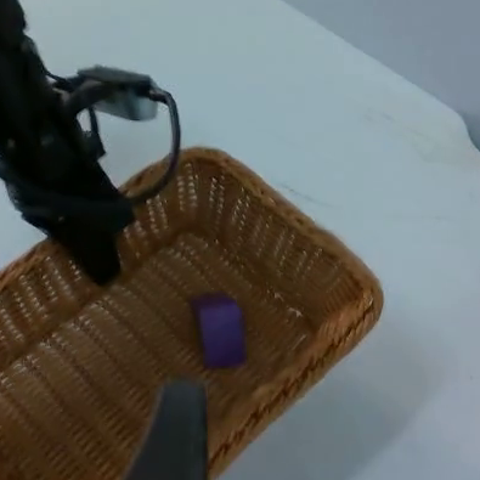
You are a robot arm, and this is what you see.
the block longest dimension	5.8 cm
object width the block	3.3 cm
camera-to-basket distance	52.6 cm
